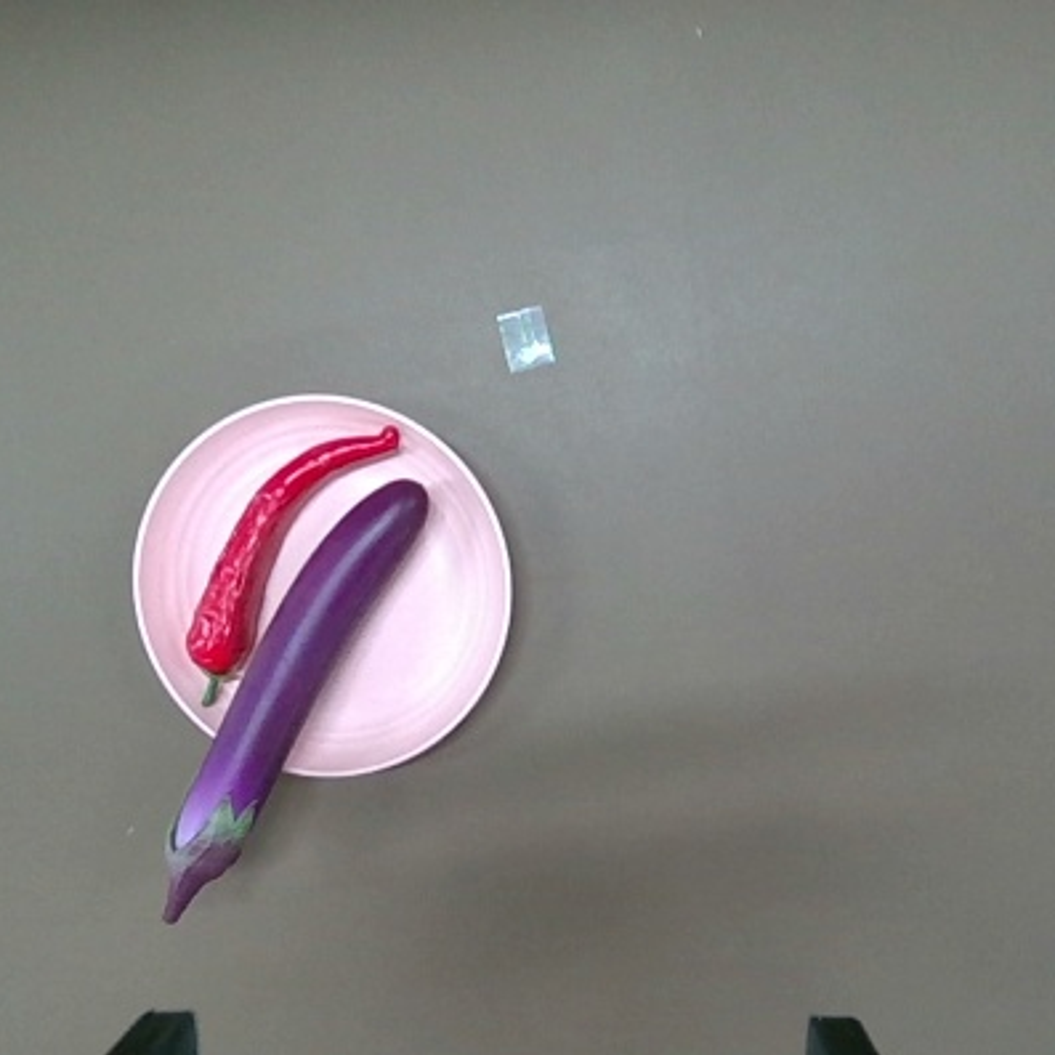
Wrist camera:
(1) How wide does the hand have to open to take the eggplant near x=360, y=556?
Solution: approximately 3.7cm
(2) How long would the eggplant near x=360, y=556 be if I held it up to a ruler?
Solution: approximately 23.5cm
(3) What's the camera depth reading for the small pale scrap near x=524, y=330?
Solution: approximately 53.5cm
